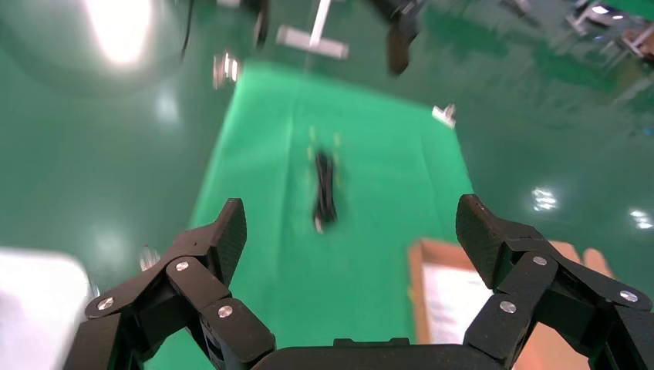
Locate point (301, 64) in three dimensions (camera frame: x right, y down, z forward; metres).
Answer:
(-0.059, -0.262, 0.708)

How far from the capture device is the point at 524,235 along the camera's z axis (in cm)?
11.4

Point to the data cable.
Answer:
(324, 189)

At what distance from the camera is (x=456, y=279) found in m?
0.594

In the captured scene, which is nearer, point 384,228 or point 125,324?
point 125,324

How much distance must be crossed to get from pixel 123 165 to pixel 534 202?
86.3 centimetres

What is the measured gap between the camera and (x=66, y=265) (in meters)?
0.395

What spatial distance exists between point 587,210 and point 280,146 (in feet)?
2.760

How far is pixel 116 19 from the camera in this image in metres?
0.581

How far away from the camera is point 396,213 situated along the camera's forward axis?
2.039 feet

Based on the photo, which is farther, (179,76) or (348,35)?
(348,35)

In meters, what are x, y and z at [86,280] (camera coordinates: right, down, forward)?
(-0.288, 0.110, 0.396)

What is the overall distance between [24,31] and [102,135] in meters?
0.216

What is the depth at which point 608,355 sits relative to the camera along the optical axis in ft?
0.275

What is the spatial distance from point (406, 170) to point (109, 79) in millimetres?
541

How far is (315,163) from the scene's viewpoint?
1.958 feet

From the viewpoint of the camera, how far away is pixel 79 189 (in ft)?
1.434

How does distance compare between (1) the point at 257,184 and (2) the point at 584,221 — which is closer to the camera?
(1) the point at 257,184
